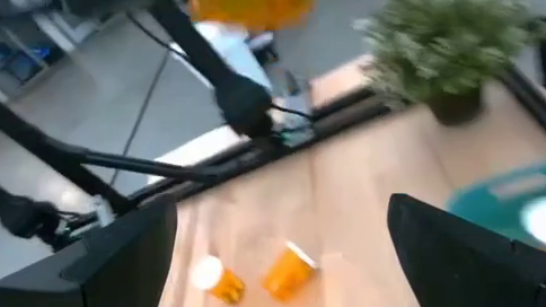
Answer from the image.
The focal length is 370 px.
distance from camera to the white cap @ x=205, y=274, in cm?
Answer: 49.4 cm.
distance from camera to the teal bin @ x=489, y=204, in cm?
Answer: 36.1 cm.
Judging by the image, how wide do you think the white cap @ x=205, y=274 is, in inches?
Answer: 1.9 in.
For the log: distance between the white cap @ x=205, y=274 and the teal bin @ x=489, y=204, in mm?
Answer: 346 mm.
